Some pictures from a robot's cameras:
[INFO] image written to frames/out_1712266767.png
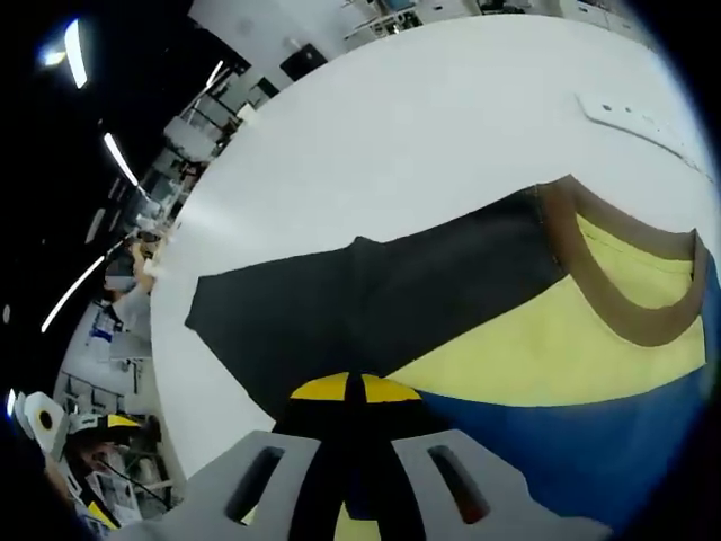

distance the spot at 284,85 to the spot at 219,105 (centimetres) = 295
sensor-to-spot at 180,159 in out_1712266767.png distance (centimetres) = 382
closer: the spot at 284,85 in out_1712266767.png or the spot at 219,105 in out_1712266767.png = spot at 284,85 in out_1712266767.png
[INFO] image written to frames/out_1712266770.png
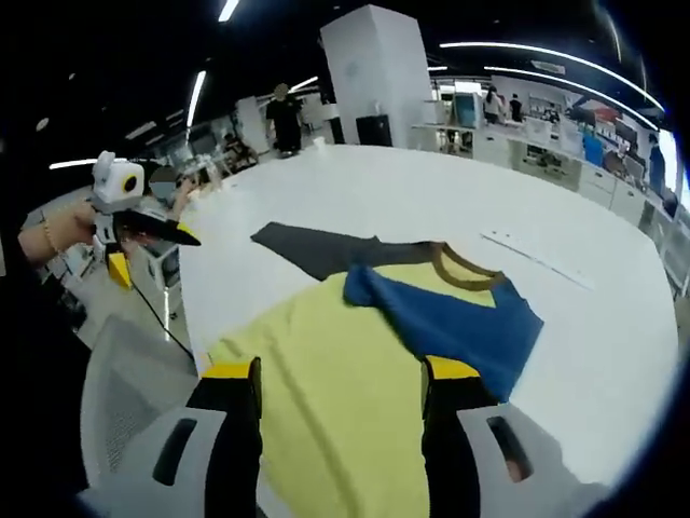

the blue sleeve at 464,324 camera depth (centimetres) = 27
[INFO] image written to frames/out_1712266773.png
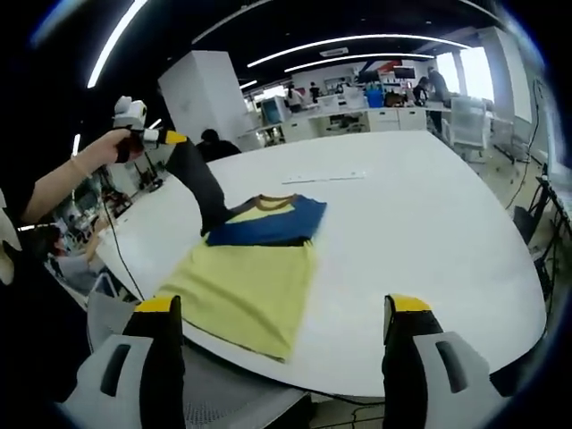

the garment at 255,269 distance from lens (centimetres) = 37
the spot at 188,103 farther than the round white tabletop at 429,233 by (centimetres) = 223
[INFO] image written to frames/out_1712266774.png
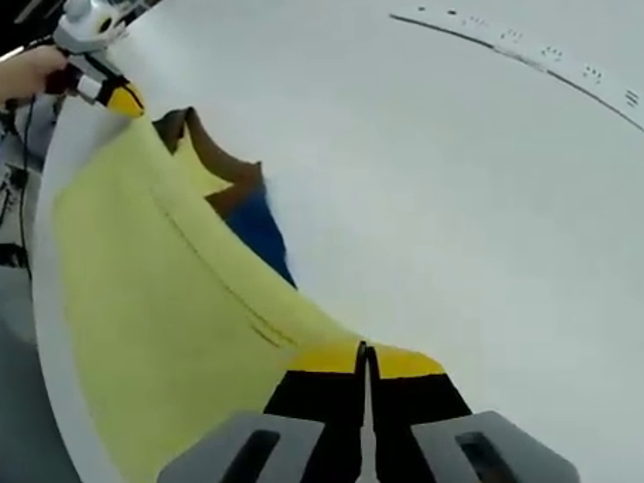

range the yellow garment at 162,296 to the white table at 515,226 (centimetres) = 21
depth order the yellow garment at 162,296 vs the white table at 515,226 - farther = yellow garment
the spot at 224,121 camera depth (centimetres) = 24
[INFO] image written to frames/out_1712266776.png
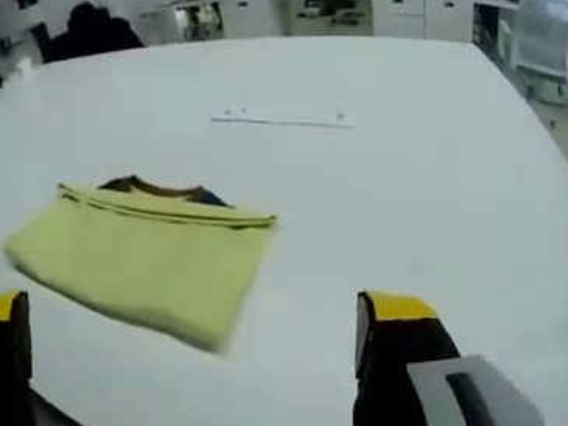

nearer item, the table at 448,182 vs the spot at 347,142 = table at 448,182
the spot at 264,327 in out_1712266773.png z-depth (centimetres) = 26
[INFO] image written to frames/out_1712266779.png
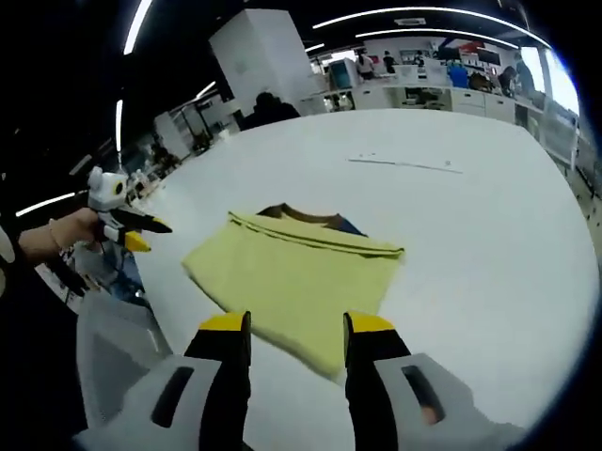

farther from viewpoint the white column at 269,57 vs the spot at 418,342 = white column at 269,57
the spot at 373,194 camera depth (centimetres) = 35
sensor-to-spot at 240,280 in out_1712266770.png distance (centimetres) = 44
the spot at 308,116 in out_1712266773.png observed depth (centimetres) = 223
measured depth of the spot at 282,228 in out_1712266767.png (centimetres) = 24
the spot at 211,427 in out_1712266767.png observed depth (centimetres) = 19
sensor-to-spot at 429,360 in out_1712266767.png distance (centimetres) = 11
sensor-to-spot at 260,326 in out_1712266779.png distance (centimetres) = 23
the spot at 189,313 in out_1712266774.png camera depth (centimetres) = 16
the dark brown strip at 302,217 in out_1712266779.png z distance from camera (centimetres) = 37
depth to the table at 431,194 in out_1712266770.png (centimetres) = 60
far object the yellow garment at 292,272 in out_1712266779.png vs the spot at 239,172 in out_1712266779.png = spot at 239,172 in out_1712266779.png
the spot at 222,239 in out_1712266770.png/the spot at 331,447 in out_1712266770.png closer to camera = spot at 331,447 in out_1712266770.png
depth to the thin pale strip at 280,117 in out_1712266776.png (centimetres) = 62
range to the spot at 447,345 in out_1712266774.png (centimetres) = 12
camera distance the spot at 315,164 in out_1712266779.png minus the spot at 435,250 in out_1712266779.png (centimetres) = 30
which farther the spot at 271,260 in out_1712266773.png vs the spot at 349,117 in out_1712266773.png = spot at 349,117 in out_1712266773.png
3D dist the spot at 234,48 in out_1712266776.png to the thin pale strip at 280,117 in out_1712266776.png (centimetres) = 53
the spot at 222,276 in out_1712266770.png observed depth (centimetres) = 47
